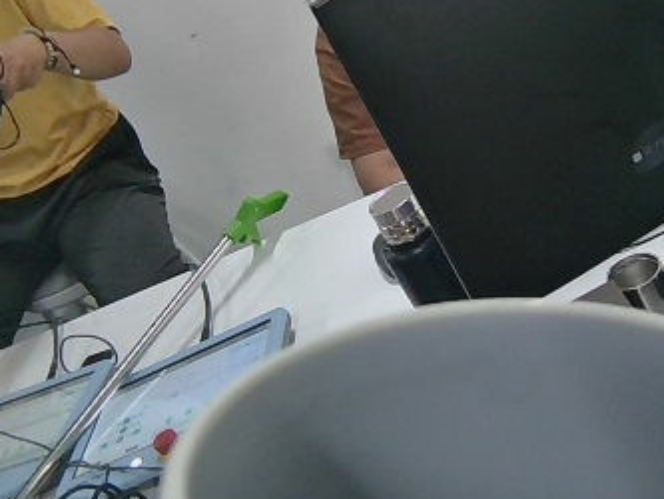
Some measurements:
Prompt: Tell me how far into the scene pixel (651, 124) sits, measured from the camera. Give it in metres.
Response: Depth: 0.730m.

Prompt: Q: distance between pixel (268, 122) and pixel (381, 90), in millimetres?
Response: That's roughly 2137mm.

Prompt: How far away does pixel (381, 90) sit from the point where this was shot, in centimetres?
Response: 66.5cm.

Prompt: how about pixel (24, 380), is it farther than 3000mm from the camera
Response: nope

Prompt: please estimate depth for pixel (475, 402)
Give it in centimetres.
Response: Around 15.0cm.

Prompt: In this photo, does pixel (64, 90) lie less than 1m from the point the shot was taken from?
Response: nope

